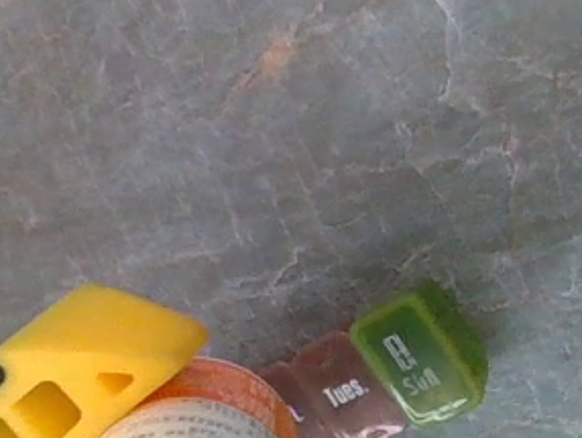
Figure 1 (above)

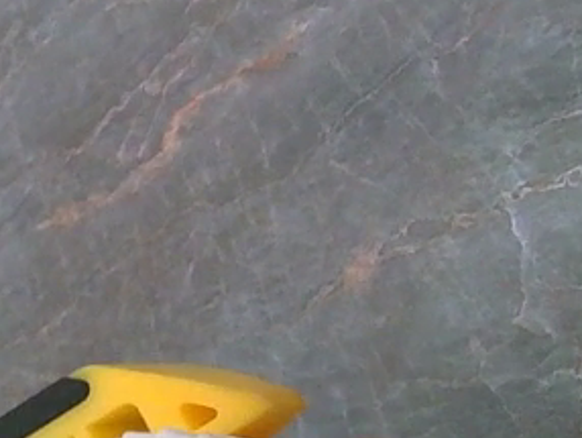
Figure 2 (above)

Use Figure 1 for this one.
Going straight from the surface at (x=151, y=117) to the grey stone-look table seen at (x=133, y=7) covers 4.4cm.
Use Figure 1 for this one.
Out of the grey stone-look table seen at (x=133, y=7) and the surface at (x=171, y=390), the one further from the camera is the grey stone-look table seen at (x=133, y=7).
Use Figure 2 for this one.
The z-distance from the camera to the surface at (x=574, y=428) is 27.4cm.
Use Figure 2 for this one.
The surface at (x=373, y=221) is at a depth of 31.5cm.
